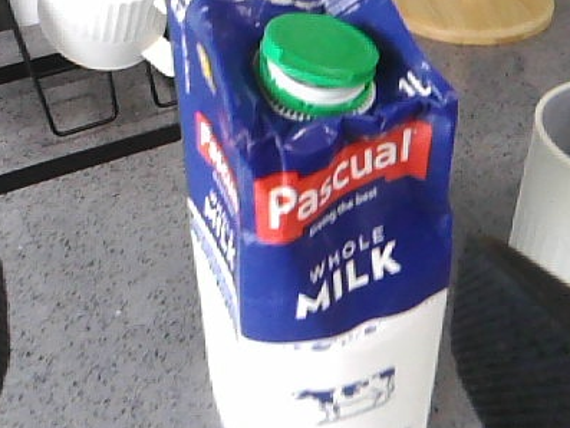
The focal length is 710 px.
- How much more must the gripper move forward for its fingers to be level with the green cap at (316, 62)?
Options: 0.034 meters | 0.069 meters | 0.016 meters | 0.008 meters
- 0.069 meters
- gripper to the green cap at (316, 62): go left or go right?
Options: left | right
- right
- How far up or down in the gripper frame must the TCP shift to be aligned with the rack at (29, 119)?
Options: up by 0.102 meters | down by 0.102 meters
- down by 0.102 meters
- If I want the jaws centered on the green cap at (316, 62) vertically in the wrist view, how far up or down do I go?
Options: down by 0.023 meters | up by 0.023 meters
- up by 0.023 meters
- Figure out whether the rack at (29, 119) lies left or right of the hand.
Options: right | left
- left
